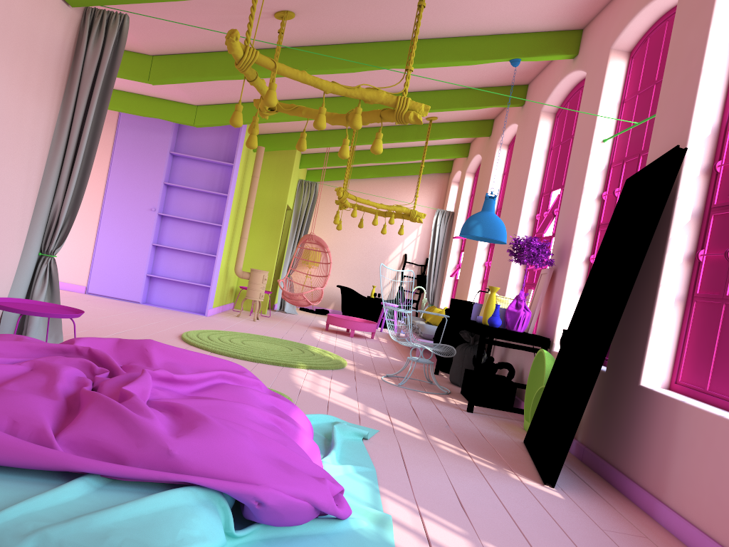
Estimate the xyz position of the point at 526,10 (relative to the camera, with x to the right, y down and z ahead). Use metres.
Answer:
(1.59, -2.65, 6.20)

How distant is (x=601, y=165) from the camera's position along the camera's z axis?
5920 millimetres

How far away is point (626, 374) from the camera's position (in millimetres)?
4357

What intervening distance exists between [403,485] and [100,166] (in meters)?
7.89

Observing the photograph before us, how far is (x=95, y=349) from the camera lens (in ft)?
10.1

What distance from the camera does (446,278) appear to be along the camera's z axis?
1289cm

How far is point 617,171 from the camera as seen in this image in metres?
5.73

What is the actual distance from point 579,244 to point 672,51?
6.20ft

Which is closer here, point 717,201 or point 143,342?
point 143,342

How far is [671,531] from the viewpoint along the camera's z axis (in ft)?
11.3

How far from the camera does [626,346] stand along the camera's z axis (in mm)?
4434

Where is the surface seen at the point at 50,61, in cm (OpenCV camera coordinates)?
(-234, -163, 470)

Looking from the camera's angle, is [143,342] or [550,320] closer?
[143,342]

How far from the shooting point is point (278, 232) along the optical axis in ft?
38.6

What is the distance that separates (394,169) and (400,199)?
72 centimetres

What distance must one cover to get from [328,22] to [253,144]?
1.71m

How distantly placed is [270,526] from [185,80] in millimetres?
5511

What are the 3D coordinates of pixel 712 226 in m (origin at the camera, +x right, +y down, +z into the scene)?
(2.23, -0.35, 4.04)

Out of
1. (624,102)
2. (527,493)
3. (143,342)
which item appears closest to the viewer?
(143,342)

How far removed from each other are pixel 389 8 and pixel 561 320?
334 cm

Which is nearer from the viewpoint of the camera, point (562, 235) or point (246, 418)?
point (246, 418)

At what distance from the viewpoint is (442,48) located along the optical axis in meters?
6.79

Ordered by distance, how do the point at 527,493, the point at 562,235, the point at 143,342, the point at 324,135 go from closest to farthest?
1. the point at 143,342
2. the point at 527,493
3. the point at 562,235
4. the point at 324,135
